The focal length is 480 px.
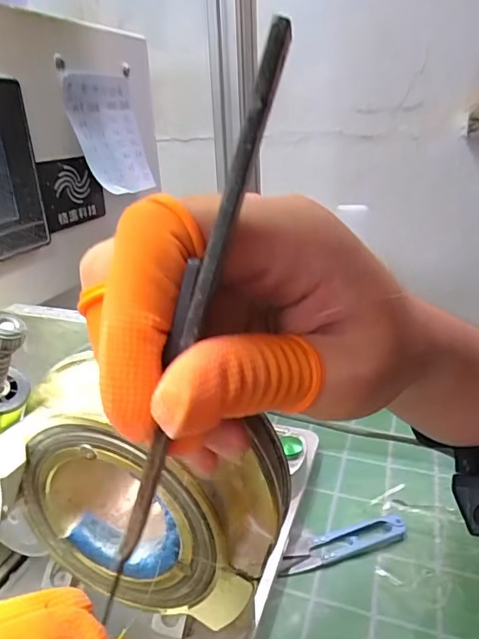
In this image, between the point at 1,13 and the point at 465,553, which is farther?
the point at 465,553

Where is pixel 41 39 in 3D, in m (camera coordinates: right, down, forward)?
(-0.106, -0.150, 0.257)

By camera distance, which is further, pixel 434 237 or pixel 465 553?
pixel 434 237

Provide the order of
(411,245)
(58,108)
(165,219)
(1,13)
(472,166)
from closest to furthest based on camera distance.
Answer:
(165,219), (1,13), (58,108), (472,166), (411,245)

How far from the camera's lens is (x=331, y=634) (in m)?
0.290

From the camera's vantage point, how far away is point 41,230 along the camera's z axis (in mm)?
265

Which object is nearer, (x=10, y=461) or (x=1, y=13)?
(x=10, y=461)

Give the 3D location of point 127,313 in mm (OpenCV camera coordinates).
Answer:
(-25, -1, 107)

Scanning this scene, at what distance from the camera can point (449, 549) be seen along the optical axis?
339 millimetres

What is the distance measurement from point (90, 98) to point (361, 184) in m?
0.447

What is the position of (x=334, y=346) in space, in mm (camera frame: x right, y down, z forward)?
(28, 8, 140)

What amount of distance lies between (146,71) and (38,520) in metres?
0.324

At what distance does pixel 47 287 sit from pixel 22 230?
4.6cm

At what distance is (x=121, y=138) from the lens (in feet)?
1.080

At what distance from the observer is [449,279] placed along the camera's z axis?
0.666 metres

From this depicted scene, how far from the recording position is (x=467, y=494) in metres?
0.245

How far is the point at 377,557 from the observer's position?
0.335m

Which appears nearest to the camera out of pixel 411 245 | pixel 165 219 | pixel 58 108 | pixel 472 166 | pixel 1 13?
pixel 165 219

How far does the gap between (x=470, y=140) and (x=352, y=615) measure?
0.506m

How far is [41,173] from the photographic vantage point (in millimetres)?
266

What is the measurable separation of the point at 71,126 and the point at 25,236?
0.251ft

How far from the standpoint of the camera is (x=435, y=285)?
2.209 ft

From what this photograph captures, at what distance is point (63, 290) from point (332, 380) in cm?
22.2
